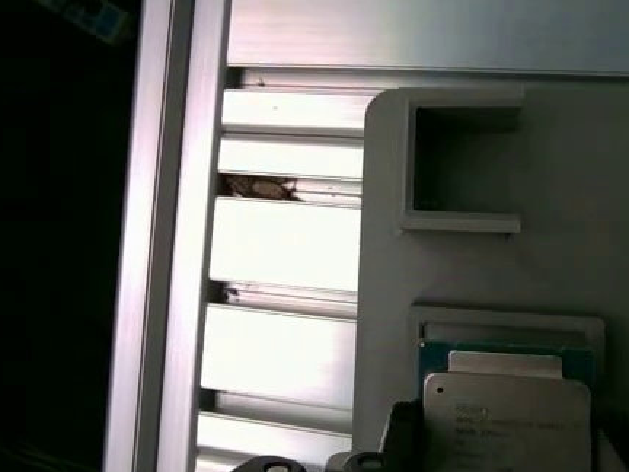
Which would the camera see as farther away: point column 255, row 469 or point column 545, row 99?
point column 545, row 99
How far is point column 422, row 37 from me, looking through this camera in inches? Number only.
7.4
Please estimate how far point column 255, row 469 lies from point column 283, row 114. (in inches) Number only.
5.0
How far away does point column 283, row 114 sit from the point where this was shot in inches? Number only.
7.8
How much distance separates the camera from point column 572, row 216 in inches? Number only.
6.8
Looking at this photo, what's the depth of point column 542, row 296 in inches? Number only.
6.8
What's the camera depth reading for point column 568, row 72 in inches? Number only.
7.0
